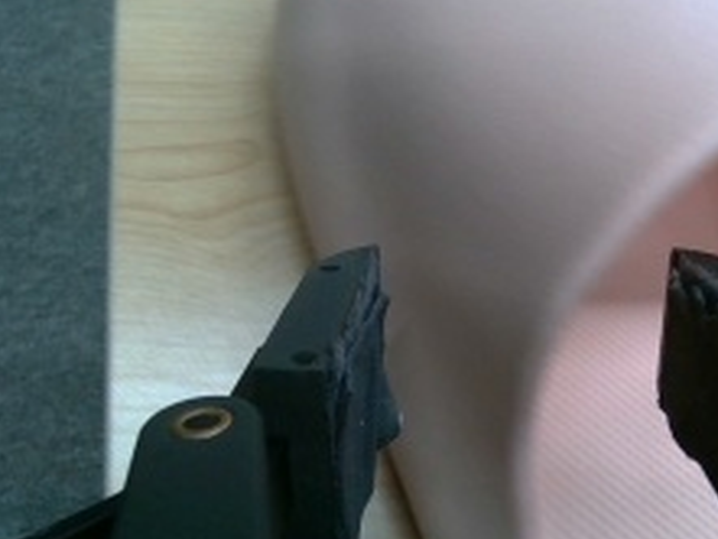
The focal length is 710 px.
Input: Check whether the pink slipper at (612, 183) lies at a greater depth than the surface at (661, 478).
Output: nope
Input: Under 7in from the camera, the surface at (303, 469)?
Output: yep
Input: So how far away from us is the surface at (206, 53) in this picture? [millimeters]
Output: around 171mm
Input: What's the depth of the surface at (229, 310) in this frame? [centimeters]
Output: around 14.6cm
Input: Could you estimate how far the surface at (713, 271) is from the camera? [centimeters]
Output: around 9.0cm
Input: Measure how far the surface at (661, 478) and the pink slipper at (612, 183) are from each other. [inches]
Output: around 3.3in
